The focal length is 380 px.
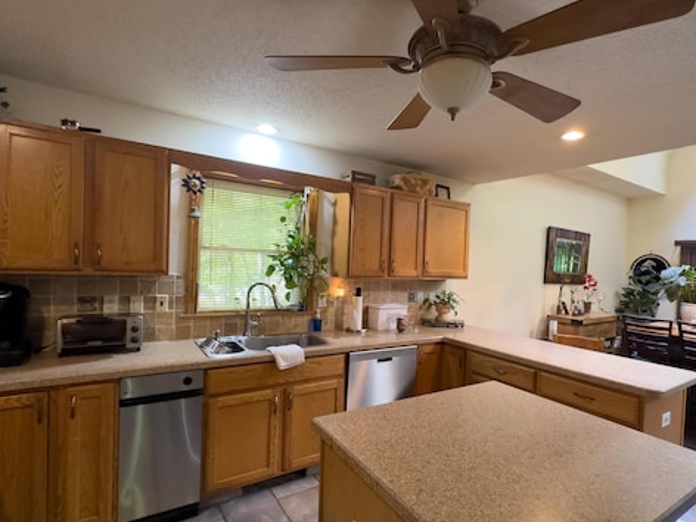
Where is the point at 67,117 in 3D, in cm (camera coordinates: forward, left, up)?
(248, 162, 84)

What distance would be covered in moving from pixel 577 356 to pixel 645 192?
4437mm

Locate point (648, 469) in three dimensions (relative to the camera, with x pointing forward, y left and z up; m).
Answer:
(0.97, -0.87, -0.60)

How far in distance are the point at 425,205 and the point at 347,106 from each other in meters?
1.35

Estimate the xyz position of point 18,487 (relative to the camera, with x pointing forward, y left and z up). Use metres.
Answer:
(1.88, 1.48, -1.04)

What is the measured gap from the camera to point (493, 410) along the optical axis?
1425 mm

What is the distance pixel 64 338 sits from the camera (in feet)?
7.25

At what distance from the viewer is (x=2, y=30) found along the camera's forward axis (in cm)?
188

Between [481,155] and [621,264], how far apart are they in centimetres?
444

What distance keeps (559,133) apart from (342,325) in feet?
7.28

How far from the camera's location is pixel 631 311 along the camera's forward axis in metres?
5.28

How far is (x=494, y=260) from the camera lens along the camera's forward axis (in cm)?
425

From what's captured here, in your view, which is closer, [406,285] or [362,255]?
[362,255]

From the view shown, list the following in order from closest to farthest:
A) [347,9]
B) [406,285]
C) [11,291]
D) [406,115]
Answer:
[347,9] < [406,115] < [11,291] < [406,285]

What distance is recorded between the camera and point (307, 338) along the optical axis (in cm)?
299

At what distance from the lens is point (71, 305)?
245cm

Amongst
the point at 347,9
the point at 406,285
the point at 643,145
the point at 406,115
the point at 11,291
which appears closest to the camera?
the point at 347,9

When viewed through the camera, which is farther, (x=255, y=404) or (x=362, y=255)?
(x=362, y=255)

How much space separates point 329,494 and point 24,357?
1.78 m

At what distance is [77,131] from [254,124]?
0.99 meters

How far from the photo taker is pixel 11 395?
6.10 ft

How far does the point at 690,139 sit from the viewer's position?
2.29 metres
